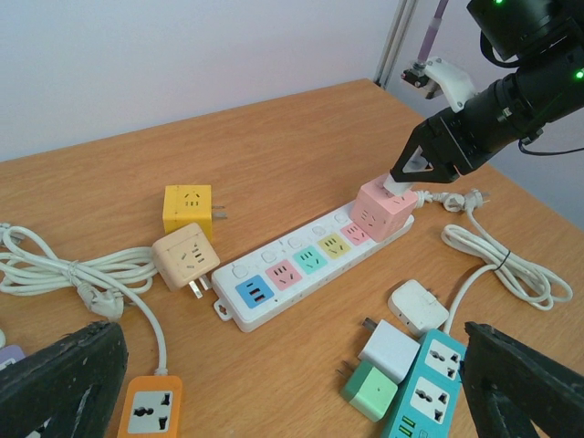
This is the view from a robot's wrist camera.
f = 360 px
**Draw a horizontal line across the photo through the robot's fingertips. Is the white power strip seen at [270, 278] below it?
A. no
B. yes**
A

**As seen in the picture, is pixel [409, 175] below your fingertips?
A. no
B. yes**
A

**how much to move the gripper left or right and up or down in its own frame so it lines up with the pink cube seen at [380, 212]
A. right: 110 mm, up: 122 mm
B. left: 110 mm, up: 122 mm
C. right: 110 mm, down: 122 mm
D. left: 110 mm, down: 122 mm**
C

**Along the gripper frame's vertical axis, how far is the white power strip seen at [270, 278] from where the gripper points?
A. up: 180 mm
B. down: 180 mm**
B

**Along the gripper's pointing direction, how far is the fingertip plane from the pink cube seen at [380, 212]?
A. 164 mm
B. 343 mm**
B

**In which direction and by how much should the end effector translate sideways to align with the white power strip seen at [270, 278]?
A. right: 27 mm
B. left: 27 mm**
B

